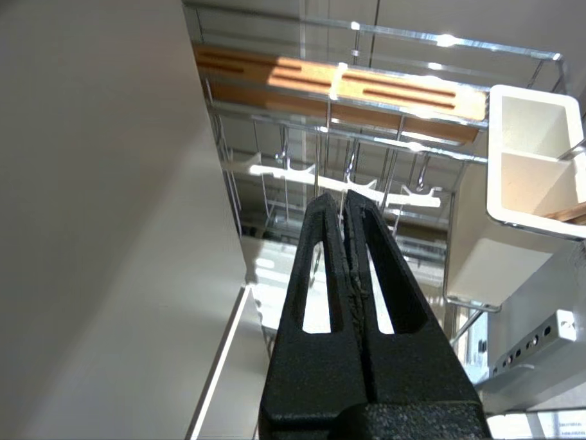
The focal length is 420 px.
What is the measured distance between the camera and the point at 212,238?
0.332 meters

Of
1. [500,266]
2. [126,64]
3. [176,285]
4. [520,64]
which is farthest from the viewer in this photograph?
[520,64]

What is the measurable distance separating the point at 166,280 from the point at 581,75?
22.94 inches

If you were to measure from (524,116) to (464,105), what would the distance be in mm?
61

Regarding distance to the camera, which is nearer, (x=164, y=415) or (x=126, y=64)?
(x=126, y=64)

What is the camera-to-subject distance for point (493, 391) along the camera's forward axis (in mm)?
662

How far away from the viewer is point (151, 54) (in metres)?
0.201

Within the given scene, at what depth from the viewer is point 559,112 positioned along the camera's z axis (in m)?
0.394

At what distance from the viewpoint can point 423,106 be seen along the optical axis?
1.314 ft

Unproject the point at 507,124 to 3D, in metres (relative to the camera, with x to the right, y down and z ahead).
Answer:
(0.210, -0.094, 0.405)

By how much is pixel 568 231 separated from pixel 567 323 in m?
0.237

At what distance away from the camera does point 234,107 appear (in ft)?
1.509

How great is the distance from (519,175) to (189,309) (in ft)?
0.992

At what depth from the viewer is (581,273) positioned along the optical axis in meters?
0.494

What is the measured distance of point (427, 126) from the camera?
408 millimetres

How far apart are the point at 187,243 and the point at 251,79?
21.2cm

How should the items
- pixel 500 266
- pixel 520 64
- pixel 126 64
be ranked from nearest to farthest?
pixel 126 64 → pixel 500 266 → pixel 520 64

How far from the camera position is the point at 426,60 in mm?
584

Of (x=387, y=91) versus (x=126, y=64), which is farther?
(x=387, y=91)

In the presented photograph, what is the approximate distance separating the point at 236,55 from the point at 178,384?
0.327 metres

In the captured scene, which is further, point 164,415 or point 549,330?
point 549,330

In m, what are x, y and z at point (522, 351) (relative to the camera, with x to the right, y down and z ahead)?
(0.315, 0.181, 0.565)

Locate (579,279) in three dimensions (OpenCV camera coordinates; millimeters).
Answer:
(344, 71, 492)
